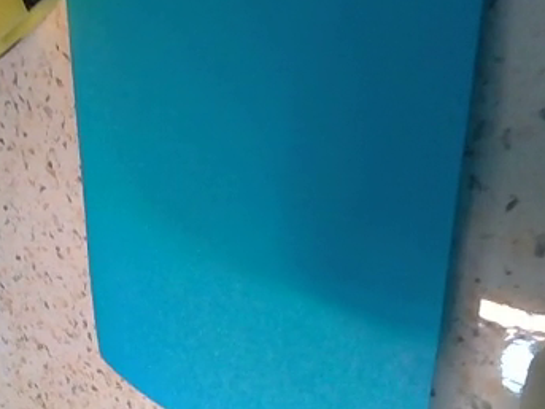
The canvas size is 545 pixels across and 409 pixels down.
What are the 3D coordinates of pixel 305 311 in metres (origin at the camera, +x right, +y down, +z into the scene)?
(0.006, 0.020, 0.119)

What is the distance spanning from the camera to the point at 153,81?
0.13 meters

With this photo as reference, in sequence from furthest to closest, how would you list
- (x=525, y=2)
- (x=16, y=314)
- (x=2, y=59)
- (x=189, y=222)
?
(x=16, y=314)
(x=2, y=59)
(x=189, y=222)
(x=525, y=2)

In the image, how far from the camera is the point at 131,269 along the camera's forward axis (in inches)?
5.98

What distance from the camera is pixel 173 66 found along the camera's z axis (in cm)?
12.3

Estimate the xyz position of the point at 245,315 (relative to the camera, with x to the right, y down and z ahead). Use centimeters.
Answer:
(-0.6, 2.3, 13.0)

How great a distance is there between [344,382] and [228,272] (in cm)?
3.3

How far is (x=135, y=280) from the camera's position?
15.2 cm

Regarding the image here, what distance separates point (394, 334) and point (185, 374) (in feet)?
0.21

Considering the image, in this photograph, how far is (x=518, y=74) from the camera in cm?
8.4

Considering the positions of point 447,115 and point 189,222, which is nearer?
point 447,115

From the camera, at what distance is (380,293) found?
0.11m

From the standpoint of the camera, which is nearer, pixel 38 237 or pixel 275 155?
pixel 275 155

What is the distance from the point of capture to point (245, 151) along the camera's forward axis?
0.386 ft

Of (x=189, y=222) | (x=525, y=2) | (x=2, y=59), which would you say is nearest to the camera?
(x=525, y=2)

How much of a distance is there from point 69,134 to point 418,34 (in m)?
0.09

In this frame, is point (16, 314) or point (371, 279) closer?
point (371, 279)

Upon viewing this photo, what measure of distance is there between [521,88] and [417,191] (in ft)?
0.07

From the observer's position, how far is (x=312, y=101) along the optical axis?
0.345ft

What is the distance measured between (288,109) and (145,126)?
0.04 metres

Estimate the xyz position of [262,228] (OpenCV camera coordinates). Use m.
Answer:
(-0.002, 0.005, 0.120)

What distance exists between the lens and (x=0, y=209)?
186 millimetres
